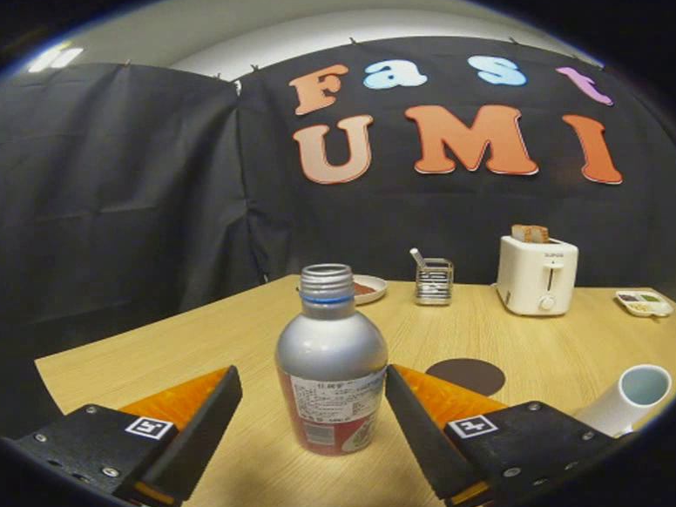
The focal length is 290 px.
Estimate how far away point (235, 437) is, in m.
0.224
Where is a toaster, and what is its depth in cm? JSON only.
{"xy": [537, 275], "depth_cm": 38.7}
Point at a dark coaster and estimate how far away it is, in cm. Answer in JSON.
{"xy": [467, 376], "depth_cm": 28.3}
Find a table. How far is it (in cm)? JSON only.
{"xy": [177, 340], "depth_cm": 47.0}
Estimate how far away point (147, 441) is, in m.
0.064
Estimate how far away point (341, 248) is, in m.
1.101
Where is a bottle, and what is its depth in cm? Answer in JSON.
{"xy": [331, 365], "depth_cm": 15.1}
